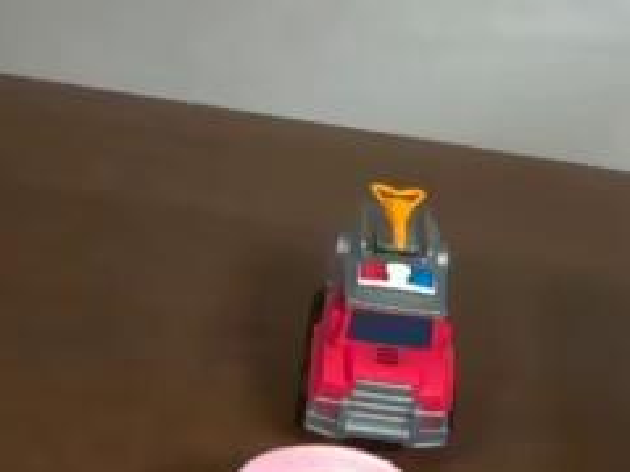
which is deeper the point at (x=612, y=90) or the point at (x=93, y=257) It would be the point at (x=612, y=90).
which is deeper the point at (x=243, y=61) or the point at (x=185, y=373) It would be the point at (x=243, y=61).
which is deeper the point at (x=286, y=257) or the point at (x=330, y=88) It would be the point at (x=330, y=88).
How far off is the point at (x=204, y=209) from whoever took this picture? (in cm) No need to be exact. Around 49 cm.
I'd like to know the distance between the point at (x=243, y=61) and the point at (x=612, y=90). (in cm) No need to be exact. Roughly 26 cm.
